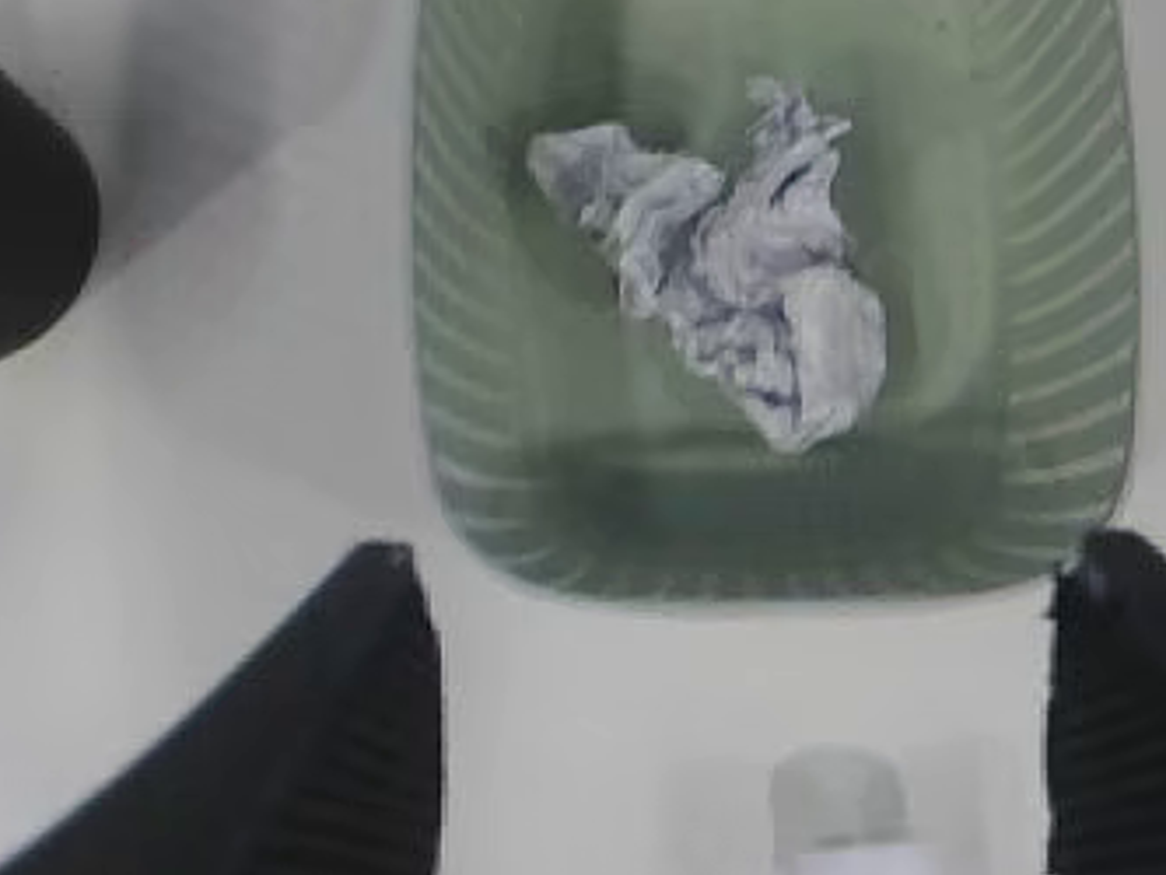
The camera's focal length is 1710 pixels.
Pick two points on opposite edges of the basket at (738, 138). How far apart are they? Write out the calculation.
True size: about 16.0 cm
Edge pixels: (414, 138), (1129, 138)
Apparent size = 1129 - 414 = 715 px
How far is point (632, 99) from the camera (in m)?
0.47
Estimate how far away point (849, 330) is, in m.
0.42
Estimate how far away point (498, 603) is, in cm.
43.2
